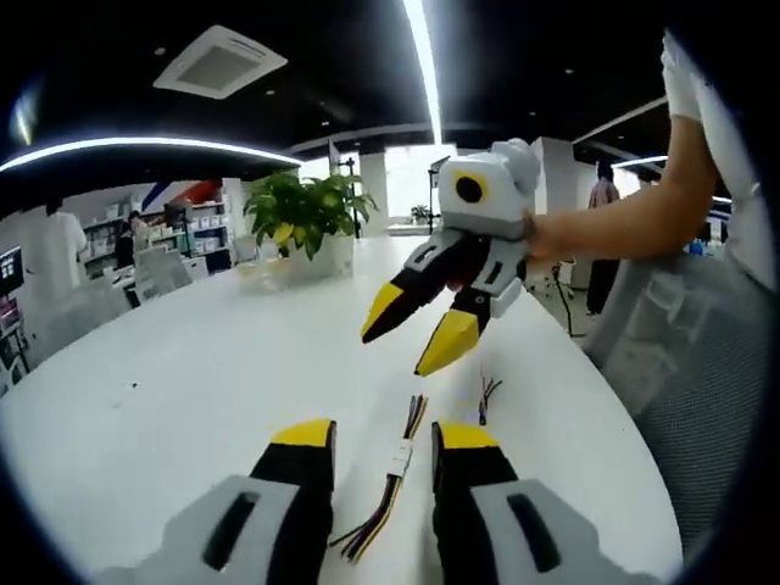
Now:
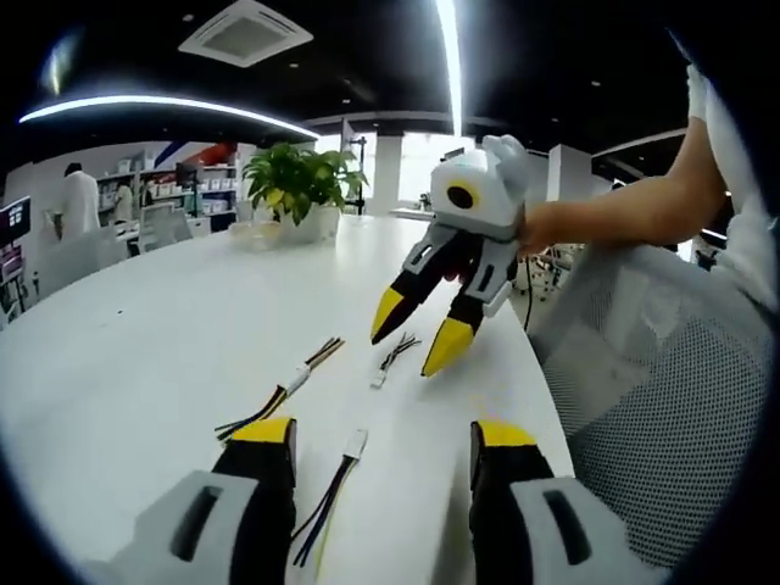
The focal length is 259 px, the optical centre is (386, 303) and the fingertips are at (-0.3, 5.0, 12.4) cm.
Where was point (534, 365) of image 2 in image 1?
[590, 368]
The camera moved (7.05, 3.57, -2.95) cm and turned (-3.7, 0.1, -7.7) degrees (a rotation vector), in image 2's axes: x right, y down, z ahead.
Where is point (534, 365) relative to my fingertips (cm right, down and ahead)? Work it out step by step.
In image 1: (590, 368)
Lens distortion: too large to triangulate
Estimated depth ≈ 24.5 cm
Right of the camera ≈ 16.3 cm
Down from the camera ≈ 6.8 cm
From the fingertips = (right, down, depth) - fingertips = (16.3, 6.8, 24.5) - (-0.3, 5.0, 12.4) = (16.6, 1.8, 12.1) cm
If I closed now, would that point be between the fingertips? no
